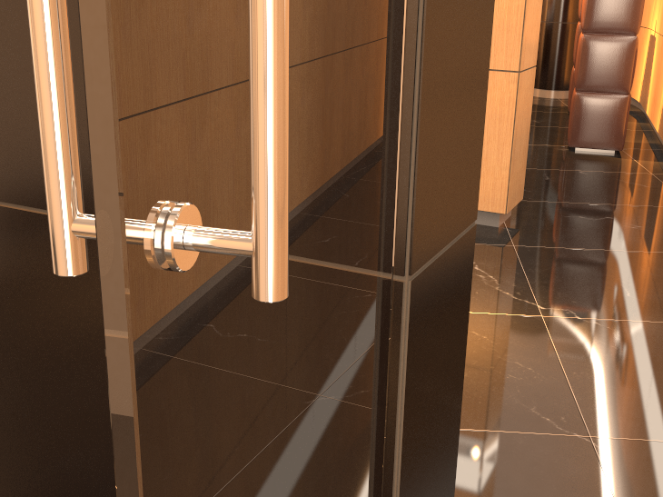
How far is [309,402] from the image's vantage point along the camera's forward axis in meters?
0.92

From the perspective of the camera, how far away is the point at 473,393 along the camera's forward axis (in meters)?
2.90

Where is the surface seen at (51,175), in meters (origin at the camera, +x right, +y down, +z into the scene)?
(-0.19, -0.05, 0.55)

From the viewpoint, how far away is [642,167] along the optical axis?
6516 millimetres

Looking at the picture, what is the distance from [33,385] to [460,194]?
1.08 meters

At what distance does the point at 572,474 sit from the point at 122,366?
2.20 meters

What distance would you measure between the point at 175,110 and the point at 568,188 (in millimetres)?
5597

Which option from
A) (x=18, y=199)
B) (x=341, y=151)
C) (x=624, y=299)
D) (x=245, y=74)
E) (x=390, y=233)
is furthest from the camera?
(x=624, y=299)

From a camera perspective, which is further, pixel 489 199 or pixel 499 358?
pixel 489 199

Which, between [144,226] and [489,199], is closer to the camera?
[144,226]

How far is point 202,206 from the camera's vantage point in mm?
581

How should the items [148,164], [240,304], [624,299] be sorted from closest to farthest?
1. [148,164]
2. [240,304]
3. [624,299]

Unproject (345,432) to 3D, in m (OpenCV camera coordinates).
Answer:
(0.02, 0.26, 1.13)

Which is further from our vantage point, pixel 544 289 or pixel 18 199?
pixel 544 289

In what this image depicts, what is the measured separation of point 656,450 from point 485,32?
1.66 meters

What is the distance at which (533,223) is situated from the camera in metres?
4.94

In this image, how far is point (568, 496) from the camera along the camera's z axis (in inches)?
91.9

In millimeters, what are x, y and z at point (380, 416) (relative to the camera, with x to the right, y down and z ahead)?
(84, 292, 1396)

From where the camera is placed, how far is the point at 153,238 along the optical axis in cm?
51

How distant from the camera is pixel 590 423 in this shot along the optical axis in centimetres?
272

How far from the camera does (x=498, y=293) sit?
3.84m

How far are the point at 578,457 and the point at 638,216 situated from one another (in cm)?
301

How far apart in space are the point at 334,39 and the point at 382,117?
0.30 m
